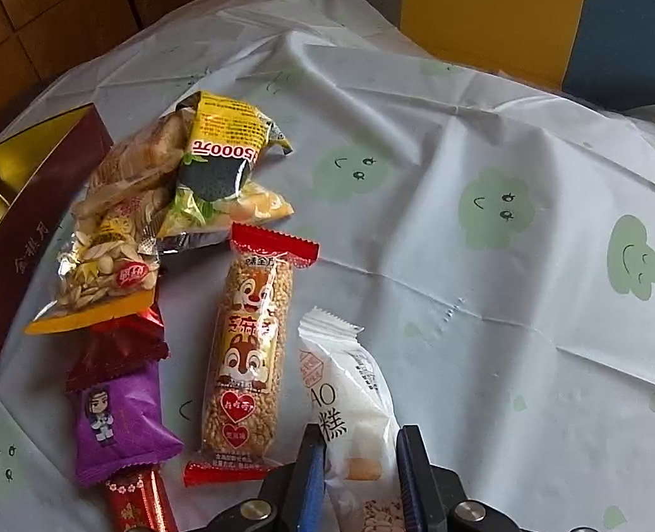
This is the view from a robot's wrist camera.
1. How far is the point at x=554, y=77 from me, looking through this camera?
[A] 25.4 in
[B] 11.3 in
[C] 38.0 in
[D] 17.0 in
A
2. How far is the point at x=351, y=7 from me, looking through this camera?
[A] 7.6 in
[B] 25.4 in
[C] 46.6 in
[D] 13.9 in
B
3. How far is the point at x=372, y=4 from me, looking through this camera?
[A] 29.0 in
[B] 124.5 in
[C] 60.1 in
A
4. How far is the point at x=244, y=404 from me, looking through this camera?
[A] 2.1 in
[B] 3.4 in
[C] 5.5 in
C
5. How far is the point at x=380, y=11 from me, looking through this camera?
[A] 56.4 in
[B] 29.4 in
B
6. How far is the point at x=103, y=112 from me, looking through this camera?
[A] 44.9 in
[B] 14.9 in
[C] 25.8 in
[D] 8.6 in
B
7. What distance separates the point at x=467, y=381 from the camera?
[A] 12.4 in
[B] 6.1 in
B
